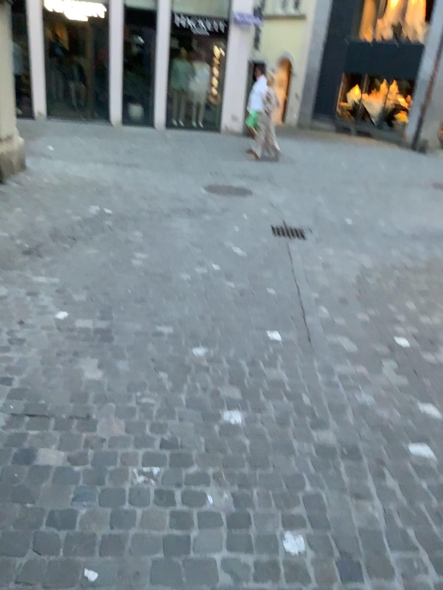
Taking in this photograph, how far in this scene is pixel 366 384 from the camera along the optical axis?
2719mm

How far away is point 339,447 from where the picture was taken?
7.11 feet

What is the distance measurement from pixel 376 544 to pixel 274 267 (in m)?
3.10

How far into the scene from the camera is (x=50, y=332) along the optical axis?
290 cm

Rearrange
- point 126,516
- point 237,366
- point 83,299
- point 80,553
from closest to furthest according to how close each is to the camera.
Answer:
point 80,553 → point 126,516 → point 237,366 → point 83,299

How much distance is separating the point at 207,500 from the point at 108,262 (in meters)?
2.78

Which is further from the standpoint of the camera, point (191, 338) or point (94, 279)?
point (94, 279)

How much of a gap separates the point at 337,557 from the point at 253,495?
14.1 inches

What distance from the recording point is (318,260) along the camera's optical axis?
4.95 meters

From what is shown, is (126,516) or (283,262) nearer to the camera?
(126,516)

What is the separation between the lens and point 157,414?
2.24 meters

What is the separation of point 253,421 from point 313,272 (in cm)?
255

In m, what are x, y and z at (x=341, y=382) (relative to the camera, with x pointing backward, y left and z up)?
(-2.72, -0.67, -0.52)

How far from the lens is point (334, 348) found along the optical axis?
313cm

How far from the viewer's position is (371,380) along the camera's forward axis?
2.77 metres

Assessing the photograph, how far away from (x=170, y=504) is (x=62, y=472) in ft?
1.43

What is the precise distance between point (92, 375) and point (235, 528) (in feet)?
3.72

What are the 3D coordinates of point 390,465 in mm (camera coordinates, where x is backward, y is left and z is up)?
(-2076, -719, -753)

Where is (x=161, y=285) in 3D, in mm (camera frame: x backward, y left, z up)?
(-3846, 465, 22)

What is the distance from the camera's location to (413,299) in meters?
4.11

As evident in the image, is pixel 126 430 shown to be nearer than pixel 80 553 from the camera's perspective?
No

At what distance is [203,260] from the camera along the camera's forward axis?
4.54 meters

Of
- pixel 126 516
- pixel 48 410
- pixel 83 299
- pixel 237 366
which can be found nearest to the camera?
pixel 126 516
